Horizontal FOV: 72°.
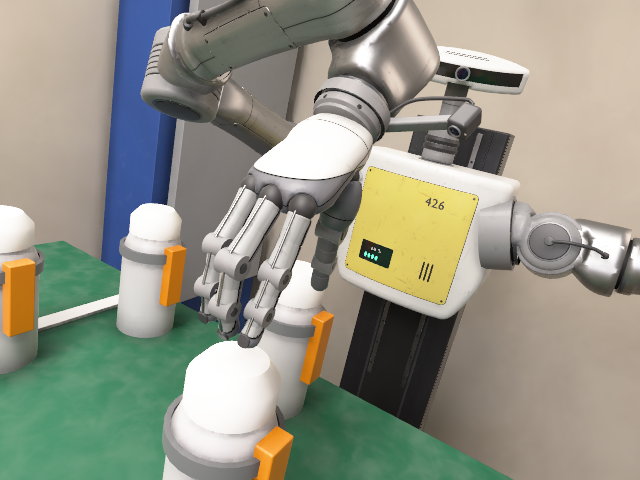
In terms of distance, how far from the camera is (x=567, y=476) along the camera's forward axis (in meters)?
1.400

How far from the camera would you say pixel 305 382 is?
0.579 metres

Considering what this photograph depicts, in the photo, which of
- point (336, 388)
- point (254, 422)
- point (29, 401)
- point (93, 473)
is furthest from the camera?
point (336, 388)

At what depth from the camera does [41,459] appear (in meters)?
0.460

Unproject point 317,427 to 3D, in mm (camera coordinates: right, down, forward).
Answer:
(-3, 253, 593)

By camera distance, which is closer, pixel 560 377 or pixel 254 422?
pixel 254 422

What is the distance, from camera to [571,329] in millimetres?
1330

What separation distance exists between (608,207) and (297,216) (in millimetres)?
1263

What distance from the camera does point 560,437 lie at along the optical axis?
1393mm

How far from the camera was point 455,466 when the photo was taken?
0.578 metres

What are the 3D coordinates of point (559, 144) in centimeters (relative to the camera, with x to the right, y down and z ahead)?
(69.4, -27.7, 127.2)

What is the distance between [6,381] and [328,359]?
133.7 centimetres

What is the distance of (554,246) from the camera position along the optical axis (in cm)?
70.3

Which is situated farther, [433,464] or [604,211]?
[604,211]

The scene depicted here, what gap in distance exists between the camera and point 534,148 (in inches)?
51.38

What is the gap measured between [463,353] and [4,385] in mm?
1321

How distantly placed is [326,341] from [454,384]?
3.696ft

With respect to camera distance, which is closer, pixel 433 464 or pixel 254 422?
pixel 254 422

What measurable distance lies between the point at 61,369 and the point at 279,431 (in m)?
0.401

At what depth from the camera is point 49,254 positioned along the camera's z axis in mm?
919

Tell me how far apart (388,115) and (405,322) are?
0.783m

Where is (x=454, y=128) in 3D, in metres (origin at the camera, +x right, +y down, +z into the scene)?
(0.109, -0.090, 0.355)

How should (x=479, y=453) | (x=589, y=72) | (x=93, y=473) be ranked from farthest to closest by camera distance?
1. (x=479, y=453)
2. (x=589, y=72)
3. (x=93, y=473)
